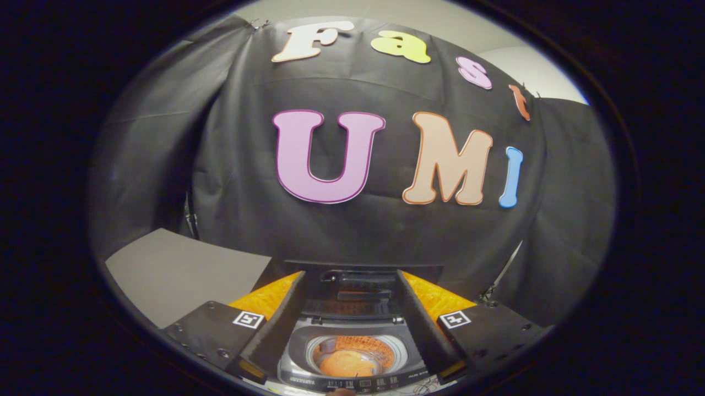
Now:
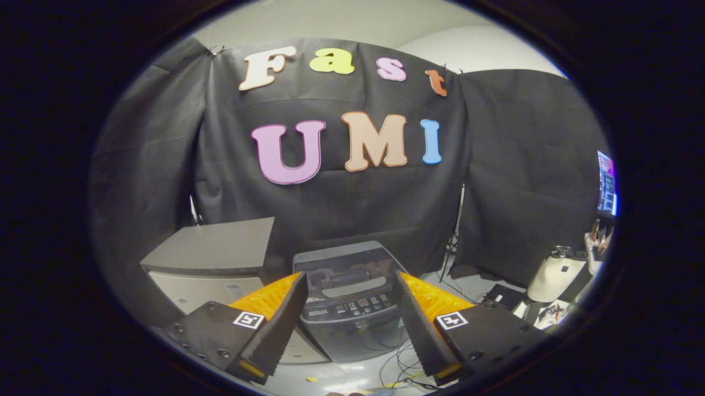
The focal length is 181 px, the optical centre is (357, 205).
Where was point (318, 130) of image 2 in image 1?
[372, 129]
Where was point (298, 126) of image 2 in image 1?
[343, 118]
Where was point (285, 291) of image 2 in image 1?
on the gripper
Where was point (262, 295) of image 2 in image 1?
on the gripper
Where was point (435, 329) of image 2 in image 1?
on the gripper
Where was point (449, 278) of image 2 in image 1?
hidden
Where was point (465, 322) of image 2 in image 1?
on the gripper
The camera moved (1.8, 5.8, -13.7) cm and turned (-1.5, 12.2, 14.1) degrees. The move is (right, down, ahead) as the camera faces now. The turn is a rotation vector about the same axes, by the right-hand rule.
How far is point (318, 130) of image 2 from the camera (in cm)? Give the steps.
Match in image 1: (372, 129)
Lens distortion: too large to triangulate
Depth by eye ≈ 63.9 cm
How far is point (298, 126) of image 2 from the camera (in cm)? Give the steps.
Match in image 1: (343, 118)
Lens distortion: too large to triangulate
Depth by eye ≈ 60.9 cm
